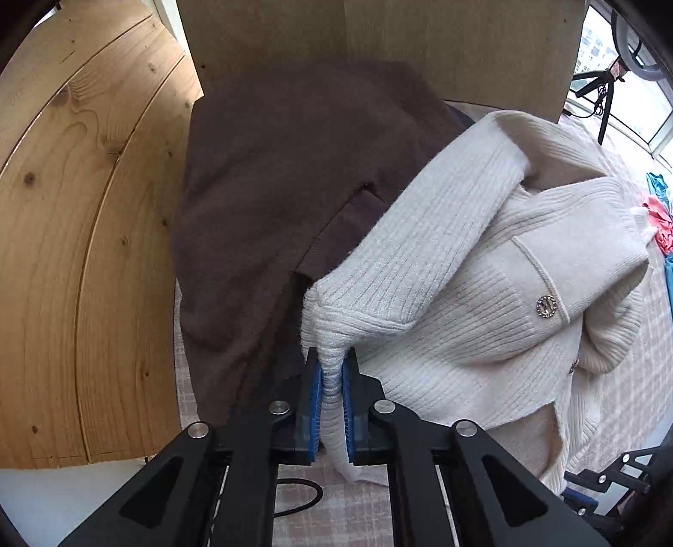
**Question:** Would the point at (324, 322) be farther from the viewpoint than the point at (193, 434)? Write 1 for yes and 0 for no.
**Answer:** 1

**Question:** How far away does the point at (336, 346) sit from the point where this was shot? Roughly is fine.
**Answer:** 11 centimeters

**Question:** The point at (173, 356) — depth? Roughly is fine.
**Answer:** 19 centimeters

